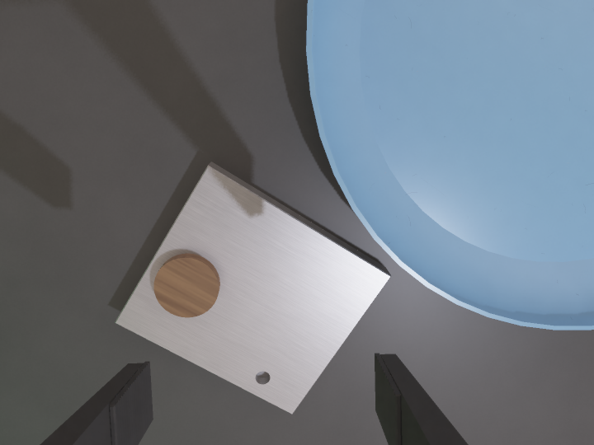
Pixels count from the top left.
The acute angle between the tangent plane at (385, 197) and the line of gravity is 55 degrees.
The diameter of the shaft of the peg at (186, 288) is 1.2 inches.
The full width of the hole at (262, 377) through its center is 0.3 inches.
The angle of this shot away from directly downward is 15 degrees.
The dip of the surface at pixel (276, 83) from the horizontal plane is 0 degrees.
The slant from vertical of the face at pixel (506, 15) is 90 degrees.
